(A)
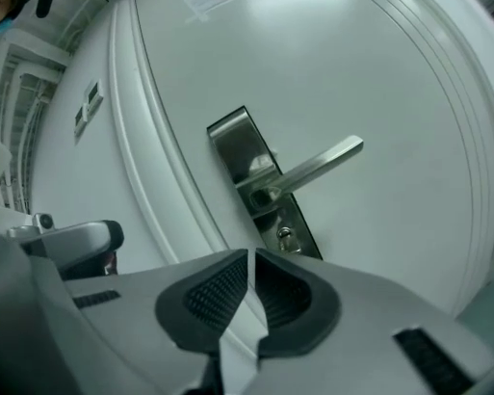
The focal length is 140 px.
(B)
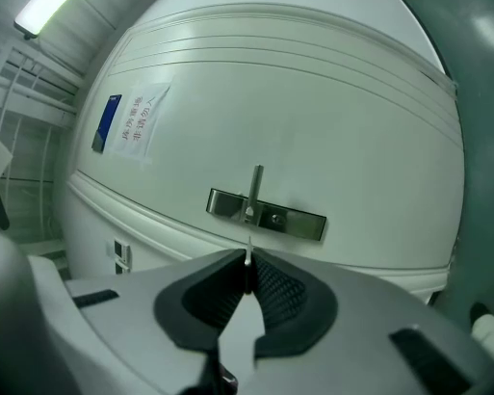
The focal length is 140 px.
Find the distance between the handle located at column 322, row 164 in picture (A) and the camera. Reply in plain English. Roughly 128 millimeters.
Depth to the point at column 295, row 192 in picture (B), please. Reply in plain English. About 381 millimeters.
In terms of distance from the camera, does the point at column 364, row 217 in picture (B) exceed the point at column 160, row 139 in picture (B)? no
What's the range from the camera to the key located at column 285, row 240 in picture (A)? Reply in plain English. Close to 209 millimeters.
